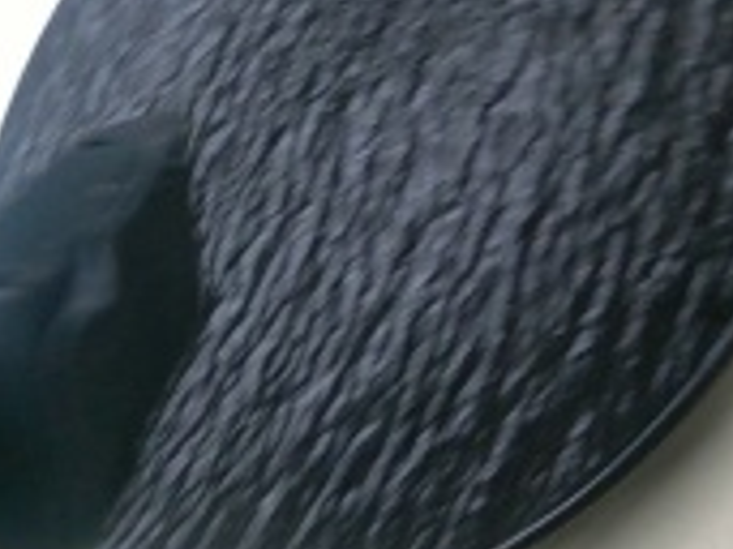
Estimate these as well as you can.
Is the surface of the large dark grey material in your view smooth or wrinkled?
Wrinkled, with many fine ridges
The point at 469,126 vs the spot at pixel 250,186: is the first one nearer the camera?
Yes.
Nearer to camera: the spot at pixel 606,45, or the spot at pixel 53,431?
The spot at pixel 53,431.
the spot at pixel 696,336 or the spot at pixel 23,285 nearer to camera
The spot at pixel 23,285.
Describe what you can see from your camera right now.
Most of the view is filled by a dark grey, wrinkled material with ridges running roughly diagonally, and it has a curved edge at the lower right. A smoother, very dark shape covers part of the left side. Pale areas show in the top left and bottom right corners, and the picture is rather blurry.
